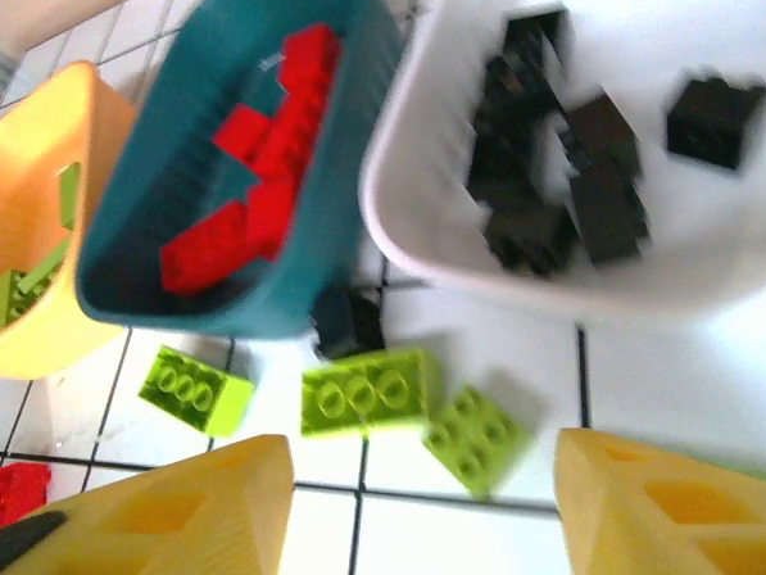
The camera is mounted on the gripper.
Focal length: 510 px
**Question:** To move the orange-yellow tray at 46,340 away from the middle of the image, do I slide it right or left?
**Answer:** left

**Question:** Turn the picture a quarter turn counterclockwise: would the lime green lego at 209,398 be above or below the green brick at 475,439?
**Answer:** below

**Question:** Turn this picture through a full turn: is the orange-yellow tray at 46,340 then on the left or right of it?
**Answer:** left

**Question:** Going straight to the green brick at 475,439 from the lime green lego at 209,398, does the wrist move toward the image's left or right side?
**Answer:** right

